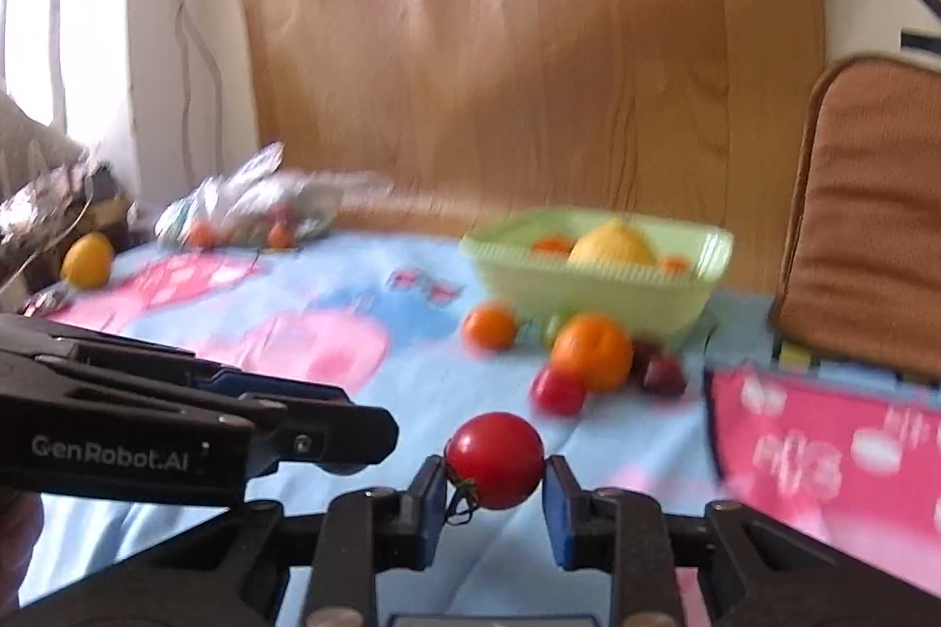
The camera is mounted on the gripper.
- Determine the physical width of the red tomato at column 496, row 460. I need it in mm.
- Close to 25 mm.
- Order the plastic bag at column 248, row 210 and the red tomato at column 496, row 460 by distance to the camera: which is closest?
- The red tomato is closer to the camera.
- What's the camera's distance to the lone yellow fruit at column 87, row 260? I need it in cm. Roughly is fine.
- Somewhere near 45 cm.
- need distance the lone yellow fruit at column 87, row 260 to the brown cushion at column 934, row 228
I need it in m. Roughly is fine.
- approx 0.82 m
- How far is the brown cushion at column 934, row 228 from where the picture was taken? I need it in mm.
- Around 327 mm.
